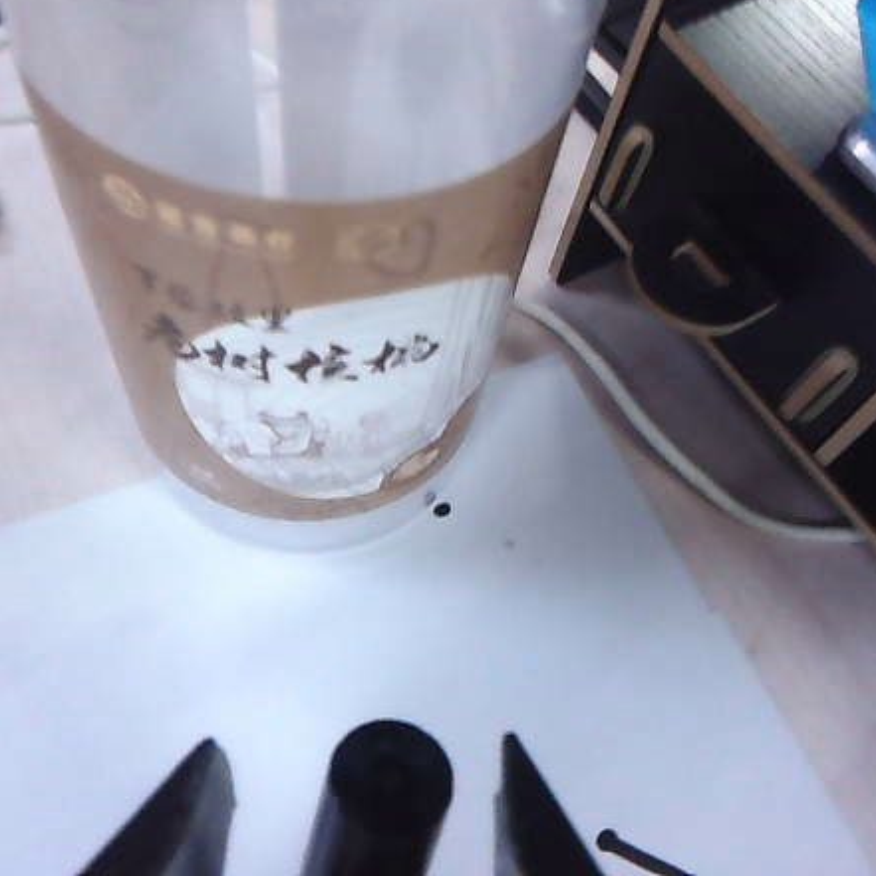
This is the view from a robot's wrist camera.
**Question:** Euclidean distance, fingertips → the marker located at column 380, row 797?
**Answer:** 1.1 cm

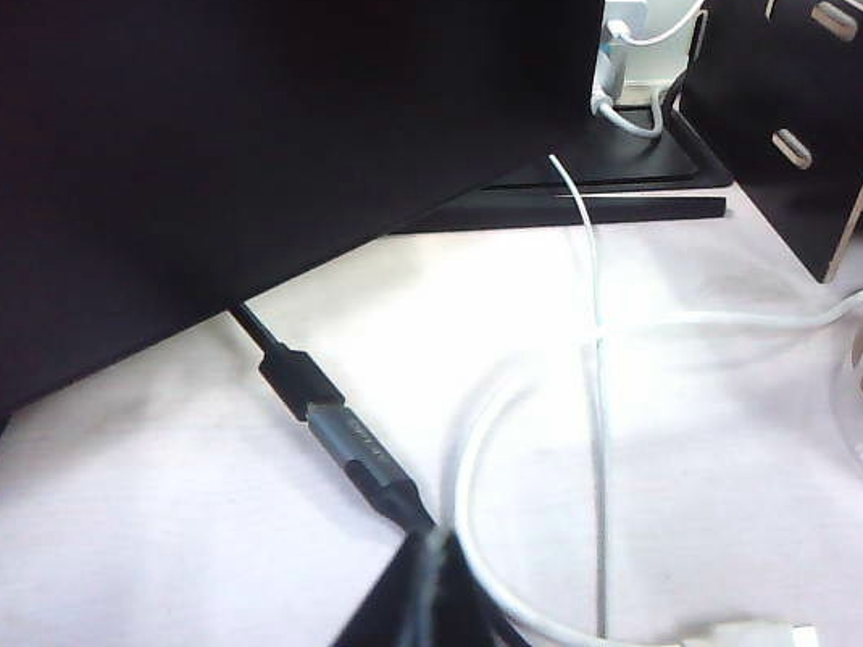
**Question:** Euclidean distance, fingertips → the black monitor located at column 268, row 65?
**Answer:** 16.3 cm

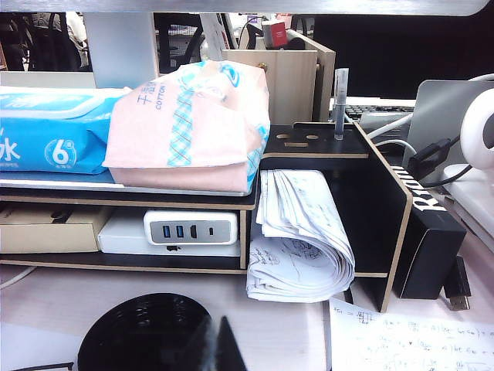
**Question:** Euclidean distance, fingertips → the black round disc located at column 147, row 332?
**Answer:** 23.6 cm

